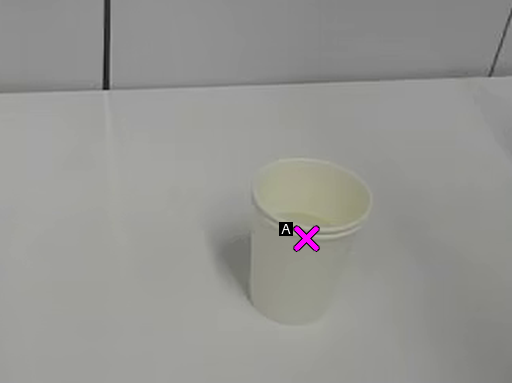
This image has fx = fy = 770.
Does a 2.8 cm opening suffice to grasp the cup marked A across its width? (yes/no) no
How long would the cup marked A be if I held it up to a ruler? ~10.6 cm
